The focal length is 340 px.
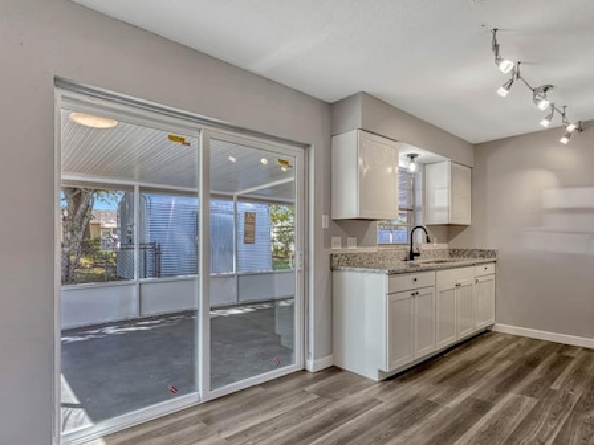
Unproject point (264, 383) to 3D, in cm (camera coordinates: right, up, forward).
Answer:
(-27, -139, 290)

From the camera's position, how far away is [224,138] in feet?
9.26

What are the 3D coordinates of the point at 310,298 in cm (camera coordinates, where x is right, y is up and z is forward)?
(14, -73, 322)

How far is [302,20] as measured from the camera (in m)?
2.22

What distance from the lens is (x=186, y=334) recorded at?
2.66m

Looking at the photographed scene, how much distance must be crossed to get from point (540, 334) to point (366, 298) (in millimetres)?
2592

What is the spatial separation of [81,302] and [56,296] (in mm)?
272

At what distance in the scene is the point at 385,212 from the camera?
343cm

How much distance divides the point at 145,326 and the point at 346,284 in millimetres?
1748

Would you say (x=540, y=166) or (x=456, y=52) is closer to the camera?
(x=456, y=52)

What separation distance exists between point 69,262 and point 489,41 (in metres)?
3.08

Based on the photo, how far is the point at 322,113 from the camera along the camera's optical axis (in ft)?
11.2

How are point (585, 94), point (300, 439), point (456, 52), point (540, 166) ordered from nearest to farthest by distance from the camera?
point (300, 439), point (456, 52), point (585, 94), point (540, 166)

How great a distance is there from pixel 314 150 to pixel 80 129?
6.05 ft

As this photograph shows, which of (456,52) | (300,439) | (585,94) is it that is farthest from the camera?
(585,94)

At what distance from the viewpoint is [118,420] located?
89.1 inches

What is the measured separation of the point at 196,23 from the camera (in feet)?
7.50

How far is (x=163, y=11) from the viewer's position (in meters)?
2.19

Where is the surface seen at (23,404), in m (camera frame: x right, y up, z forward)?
(-1.42, -0.96, 1.85)

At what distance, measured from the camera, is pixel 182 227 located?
2649 mm

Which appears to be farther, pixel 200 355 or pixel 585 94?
pixel 585 94

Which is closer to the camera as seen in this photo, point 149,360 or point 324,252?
point 149,360

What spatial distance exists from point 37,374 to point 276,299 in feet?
5.80
